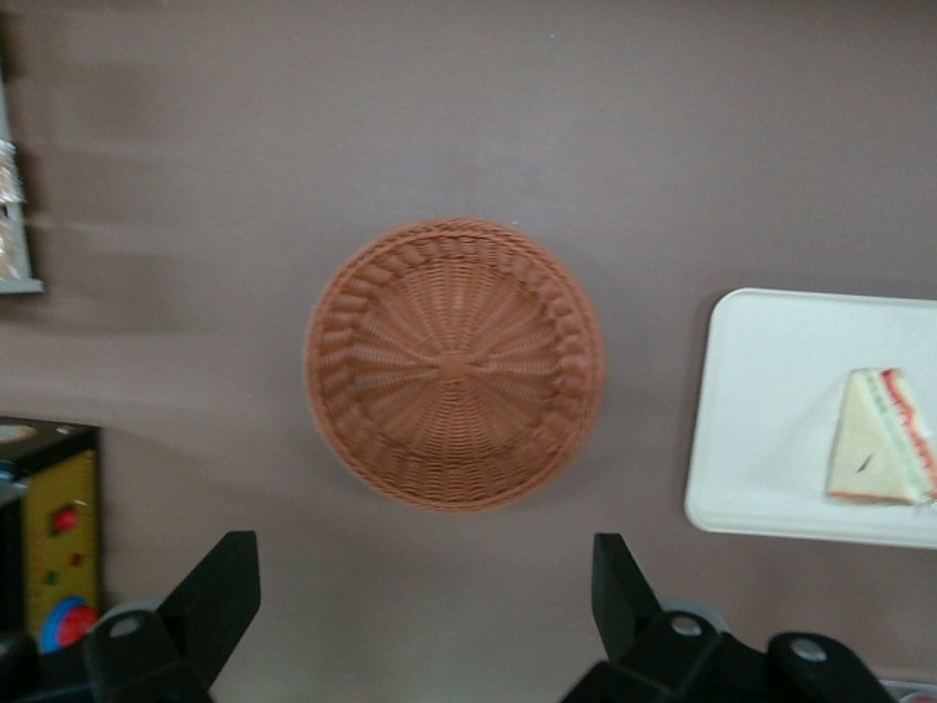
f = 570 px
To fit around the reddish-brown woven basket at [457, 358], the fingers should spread 29.1 centimeters.
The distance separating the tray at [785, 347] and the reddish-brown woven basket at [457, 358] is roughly 34.4 centimeters.
